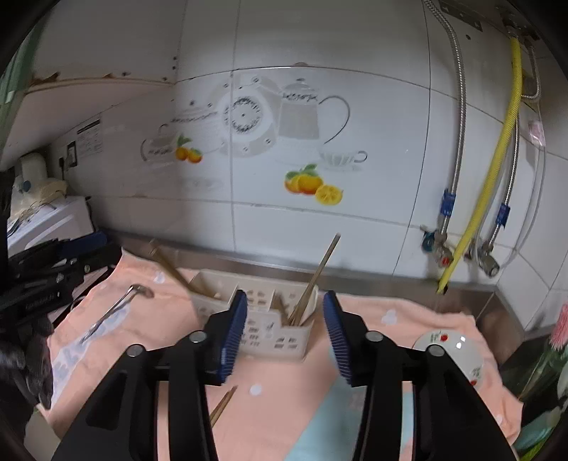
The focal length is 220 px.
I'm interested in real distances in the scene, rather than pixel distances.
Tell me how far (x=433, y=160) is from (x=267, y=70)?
31.1 centimetres

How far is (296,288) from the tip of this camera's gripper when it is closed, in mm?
211

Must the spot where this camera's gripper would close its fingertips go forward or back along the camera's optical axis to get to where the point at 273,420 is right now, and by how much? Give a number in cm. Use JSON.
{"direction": "forward", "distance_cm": 12.2}

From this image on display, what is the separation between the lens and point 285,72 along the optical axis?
26.9 cm

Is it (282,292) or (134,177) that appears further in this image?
(134,177)

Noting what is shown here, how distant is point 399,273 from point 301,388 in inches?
11.39

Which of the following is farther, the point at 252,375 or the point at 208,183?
the point at 208,183

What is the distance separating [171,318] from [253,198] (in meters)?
0.311

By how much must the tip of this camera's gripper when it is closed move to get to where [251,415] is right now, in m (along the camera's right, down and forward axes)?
(-0.050, 0.232, 0.127)

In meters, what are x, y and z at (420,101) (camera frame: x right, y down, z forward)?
(0.219, -0.223, 0.242)

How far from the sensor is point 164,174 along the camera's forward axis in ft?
1.314

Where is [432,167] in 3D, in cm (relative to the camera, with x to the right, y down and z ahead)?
(25.0, -12.5, 28.8)

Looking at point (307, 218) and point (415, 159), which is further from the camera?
point (307, 218)

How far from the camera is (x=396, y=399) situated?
0.156 ft

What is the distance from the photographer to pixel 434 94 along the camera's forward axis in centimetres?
22.7

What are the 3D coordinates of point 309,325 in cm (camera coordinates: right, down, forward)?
(3.8, 12.2, 29.9)

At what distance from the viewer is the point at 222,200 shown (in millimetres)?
404

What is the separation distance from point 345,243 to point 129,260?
0.559 meters

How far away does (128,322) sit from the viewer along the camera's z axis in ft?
1.215

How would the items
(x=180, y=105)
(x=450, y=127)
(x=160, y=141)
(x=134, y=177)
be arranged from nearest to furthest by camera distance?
(x=450, y=127), (x=180, y=105), (x=160, y=141), (x=134, y=177)

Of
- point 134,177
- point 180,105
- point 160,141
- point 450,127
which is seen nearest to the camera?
point 450,127

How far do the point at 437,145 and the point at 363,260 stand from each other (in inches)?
10.12

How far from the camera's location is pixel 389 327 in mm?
405

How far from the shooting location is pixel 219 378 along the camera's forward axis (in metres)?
0.063

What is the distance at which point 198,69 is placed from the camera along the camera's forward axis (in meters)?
0.282

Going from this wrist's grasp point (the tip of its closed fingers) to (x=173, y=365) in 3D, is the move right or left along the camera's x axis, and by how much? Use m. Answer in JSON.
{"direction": "left", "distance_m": 0.039}
